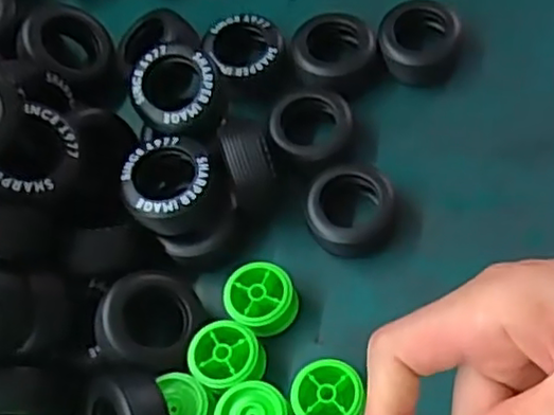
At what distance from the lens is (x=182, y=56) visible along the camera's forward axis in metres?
0.392

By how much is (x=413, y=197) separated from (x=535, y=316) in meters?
0.183

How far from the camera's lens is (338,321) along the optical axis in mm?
356

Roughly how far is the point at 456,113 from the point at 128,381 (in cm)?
23.1

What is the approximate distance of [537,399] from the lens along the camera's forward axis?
0.673ft

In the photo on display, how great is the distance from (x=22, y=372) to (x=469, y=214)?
23.6 centimetres

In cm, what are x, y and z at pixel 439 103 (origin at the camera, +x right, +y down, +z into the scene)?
(9.6, -6.1, 40.4)

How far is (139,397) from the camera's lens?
320mm

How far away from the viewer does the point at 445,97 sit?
15.91 inches

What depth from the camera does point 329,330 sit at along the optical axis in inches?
13.91

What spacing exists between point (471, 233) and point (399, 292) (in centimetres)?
5.4

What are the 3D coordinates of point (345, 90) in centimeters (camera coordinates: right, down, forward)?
(4.1, -6.7, 40.8)

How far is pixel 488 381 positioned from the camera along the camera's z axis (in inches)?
8.86

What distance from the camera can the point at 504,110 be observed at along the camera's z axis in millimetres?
397

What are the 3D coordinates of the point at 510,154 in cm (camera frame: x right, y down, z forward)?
(13.4, -3.1, 38.5)

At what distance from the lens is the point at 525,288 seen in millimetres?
206
